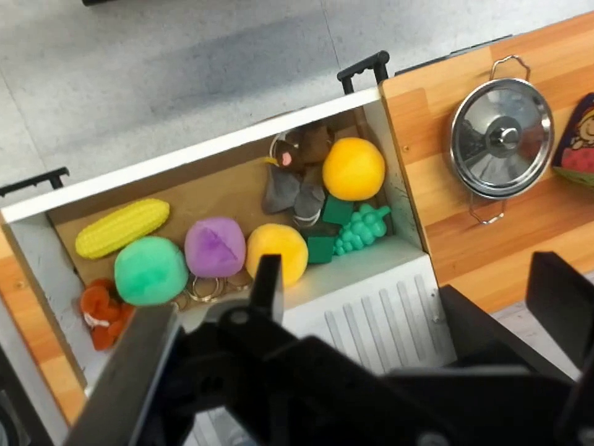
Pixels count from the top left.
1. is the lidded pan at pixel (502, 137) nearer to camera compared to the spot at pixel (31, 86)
yes
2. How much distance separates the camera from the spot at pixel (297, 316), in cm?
11.8 cm
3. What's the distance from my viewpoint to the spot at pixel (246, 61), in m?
0.903 m
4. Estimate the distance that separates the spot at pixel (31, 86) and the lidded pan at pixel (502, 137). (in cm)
83.1 cm
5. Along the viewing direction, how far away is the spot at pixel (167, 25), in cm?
86.8 cm
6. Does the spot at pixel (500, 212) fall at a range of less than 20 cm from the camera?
no
